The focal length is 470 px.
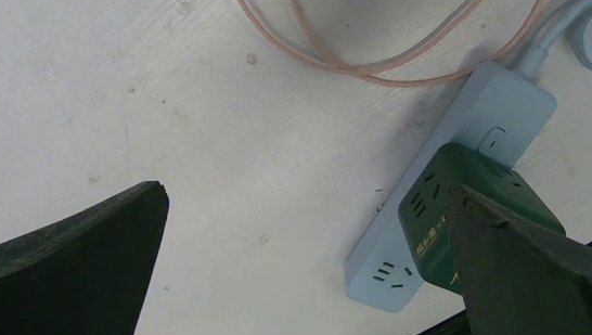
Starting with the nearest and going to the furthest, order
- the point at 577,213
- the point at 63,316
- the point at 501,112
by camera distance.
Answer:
1. the point at 63,316
2. the point at 501,112
3. the point at 577,213

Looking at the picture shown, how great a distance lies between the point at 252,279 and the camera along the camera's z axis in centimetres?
34.8

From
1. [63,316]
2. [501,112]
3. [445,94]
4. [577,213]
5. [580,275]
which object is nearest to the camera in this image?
[580,275]

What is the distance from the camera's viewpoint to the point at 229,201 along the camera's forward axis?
0.319 meters

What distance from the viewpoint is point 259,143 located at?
0.298m

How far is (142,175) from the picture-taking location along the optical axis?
31.5 cm

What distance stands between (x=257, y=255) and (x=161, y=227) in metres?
0.195

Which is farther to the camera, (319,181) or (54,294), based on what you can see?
(319,181)

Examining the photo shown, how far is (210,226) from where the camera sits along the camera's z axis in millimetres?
329

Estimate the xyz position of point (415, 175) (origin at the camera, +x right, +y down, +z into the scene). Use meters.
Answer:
(0.073, 0.004, 0.281)

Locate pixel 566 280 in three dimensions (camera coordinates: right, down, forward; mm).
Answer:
(44, 18, 74)

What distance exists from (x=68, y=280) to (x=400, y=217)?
197 millimetres

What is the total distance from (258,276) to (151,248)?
21.4 centimetres

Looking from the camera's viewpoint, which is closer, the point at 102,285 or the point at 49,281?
the point at 49,281

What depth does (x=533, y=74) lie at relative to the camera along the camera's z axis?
0.810ft

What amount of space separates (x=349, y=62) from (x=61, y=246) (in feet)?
0.678

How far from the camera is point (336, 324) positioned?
1.193 feet

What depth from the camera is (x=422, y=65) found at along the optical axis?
0.268 metres

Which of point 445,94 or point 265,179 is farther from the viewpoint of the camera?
point 265,179

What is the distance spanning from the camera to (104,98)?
0.291m

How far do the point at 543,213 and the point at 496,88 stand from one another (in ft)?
0.229

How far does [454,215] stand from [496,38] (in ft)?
0.536

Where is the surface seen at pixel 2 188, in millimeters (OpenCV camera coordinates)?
(-198, 13, 327)
